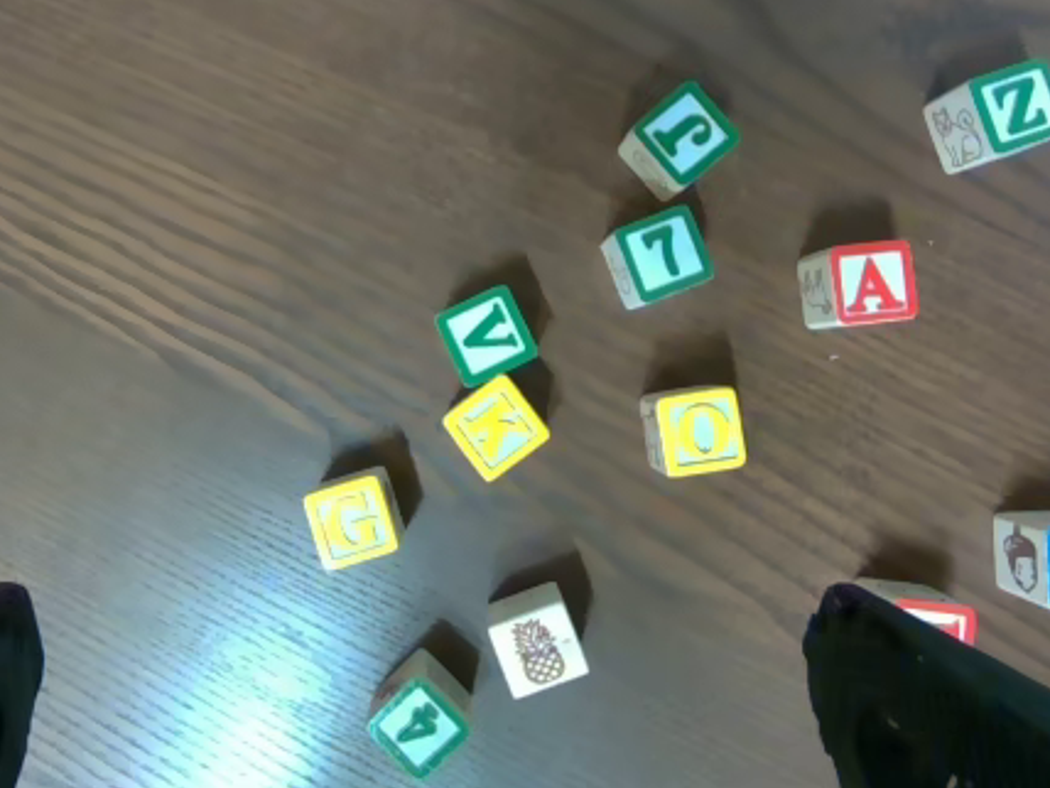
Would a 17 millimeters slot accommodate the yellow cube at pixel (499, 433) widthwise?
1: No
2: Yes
1: No
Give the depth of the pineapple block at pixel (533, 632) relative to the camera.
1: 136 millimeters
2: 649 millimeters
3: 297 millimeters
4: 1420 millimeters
3: 297 millimeters
